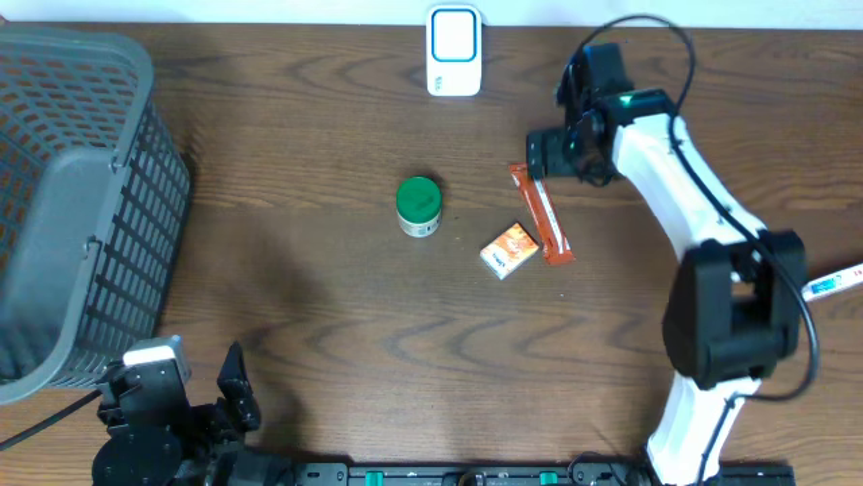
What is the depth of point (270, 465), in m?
0.695
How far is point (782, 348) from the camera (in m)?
0.514
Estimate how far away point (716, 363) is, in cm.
51.1
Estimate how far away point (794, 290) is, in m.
0.496
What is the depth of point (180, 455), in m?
0.430
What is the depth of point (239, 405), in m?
0.561
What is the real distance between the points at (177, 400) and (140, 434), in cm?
10.0
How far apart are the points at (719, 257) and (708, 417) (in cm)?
18.5
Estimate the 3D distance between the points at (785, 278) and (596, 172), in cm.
35.6
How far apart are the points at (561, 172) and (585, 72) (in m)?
0.141
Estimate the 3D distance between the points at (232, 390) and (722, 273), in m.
0.428
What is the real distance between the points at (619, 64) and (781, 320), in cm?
34.2
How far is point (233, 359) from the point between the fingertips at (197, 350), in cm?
6.5
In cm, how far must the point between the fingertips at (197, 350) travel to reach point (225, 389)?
8.7
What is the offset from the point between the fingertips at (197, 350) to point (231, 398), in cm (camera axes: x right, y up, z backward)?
5.4, -3.3, 6.3
